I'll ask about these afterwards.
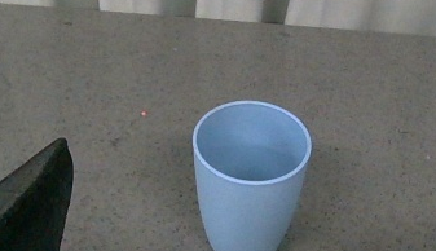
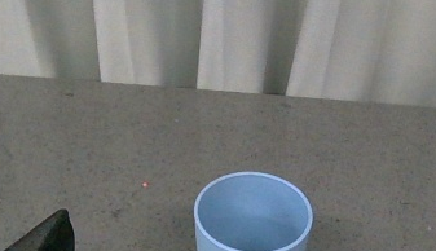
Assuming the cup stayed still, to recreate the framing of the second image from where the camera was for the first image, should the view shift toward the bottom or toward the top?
toward the top
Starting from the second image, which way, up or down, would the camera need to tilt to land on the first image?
down
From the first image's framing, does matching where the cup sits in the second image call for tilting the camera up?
yes
